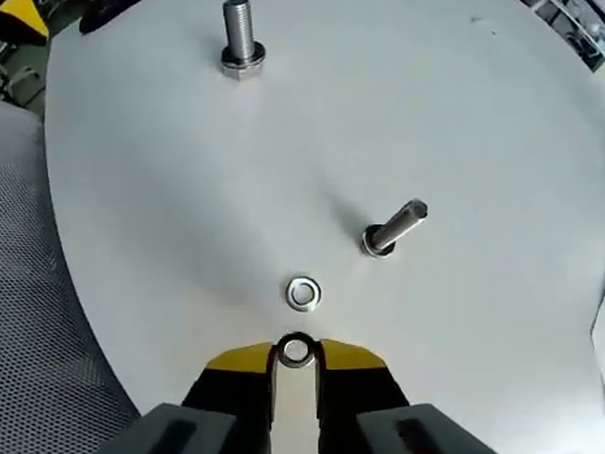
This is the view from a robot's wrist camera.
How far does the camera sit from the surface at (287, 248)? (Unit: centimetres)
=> 15.6 cm
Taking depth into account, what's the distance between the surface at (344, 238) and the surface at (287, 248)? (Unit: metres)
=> 0.034 m
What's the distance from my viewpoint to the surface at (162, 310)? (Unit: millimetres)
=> 141 mm
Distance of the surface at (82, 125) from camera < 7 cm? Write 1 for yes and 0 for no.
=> 0
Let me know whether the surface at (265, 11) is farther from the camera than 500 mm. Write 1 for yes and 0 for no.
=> 0
